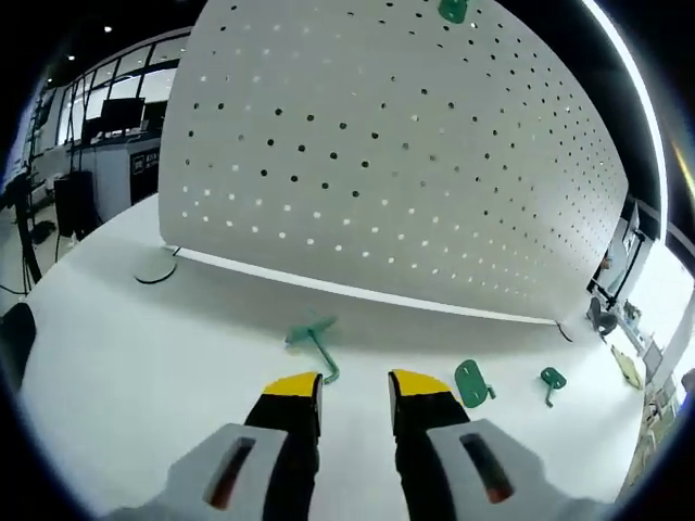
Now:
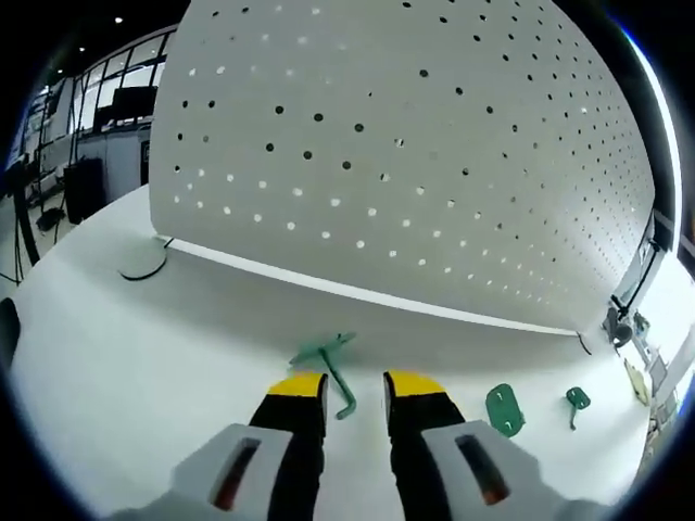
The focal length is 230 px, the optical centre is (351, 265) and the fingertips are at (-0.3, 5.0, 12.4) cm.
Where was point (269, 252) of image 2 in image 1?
[266, 257]
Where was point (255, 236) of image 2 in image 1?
[252, 244]
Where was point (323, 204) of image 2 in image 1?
[309, 216]
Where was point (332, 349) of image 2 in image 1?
[319, 330]
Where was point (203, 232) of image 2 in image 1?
[208, 242]
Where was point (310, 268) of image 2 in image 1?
[299, 269]
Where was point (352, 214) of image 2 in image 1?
[334, 223]
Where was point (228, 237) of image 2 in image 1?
[229, 245]
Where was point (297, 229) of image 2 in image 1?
[287, 238]
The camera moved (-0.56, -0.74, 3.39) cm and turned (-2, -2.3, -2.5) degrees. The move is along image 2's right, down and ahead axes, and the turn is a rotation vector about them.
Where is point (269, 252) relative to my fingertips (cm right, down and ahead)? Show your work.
In image 1: (266, 257)
Lens distortion: small
Corrected for the turn = (266, 257) rotated by (2, 2.3, 2.5) degrees = (277, 246)
Shift in x = 277 - 269 = 8 px, too small to triangulate
Depth: about 17.0 cm
Right of the camera: about -6.3 cm
Down from the camera: about -1.0 cm
From the fingertips = (right, down, depth) - fingertips = (-6.3, -1.0, 17.0) - (-0.3, 5.0, 12.4) = (-6.0, -6.0, 4.6) cm
Between the fingers? no
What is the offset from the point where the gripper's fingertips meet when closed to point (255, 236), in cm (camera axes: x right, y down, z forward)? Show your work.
In image 1: (252, 244)
Lens distortion: small
Corrected for the turn = (252, 244) rotated by (2, 2.3, 2.5) degrees = (264, 232)
Shift in x = 264 - 255 = 9 px, too small to triangulate
Depth: about 16.2 cm
Right of the camera: about -7.3 cm
Down from the camera: about -2.2 cm
From the fingertips = (right, down, depth) - fingertips = (-7.3, -2.2, 16.2) - (-0.3, 5.0, 12.4) = (-7.0, -7.2, 3.8) cm
Between the fingers? no
